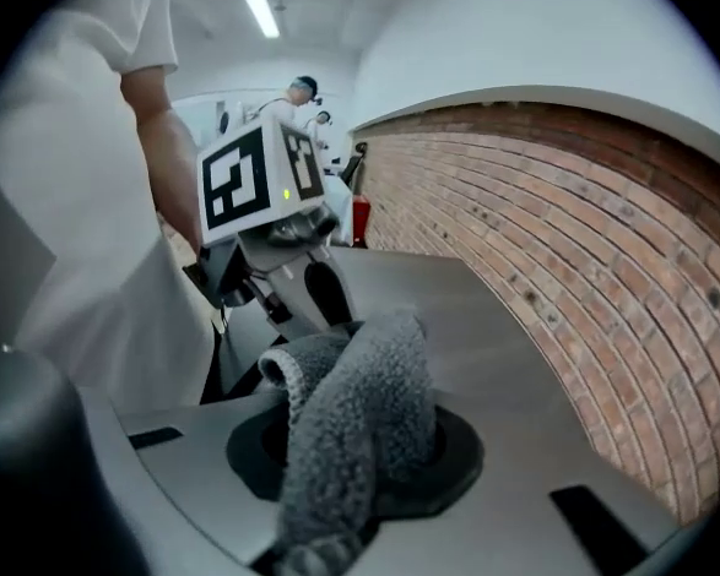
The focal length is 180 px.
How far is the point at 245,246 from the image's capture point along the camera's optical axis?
3.83 inches

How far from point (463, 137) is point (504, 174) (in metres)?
0.355

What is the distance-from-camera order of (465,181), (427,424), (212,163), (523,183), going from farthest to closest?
(465,181) > (523,183) > (212,163) > (427,424)

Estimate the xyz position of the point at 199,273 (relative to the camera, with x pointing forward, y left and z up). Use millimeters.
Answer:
(151, 158, 15)

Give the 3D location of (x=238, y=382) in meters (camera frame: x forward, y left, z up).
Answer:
(0.252, 0.198, -0.153)

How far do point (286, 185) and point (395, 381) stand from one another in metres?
0.110

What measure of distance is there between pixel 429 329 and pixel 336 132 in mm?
3951

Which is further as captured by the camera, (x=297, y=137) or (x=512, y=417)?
(x=512, y=417)

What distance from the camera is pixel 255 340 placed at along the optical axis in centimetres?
32.0

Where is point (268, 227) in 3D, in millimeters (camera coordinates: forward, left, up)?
(111, 59, 39)

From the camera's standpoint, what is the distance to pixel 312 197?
4.72 inches

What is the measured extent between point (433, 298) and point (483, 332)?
0.170 meters

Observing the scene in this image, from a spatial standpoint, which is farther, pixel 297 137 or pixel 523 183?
pixel 523 183

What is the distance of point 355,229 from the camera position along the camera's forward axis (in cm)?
217.6

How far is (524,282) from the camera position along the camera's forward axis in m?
0.488

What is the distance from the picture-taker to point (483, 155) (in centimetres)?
60.1

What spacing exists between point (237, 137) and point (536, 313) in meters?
0.734

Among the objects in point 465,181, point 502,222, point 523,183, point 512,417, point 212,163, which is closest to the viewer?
point 212,163

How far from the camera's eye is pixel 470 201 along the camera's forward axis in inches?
27.92

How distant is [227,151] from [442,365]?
436mm

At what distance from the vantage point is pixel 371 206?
2044 mm

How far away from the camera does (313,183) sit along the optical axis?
12.3 cm

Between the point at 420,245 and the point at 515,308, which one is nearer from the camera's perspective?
the point at 515,308
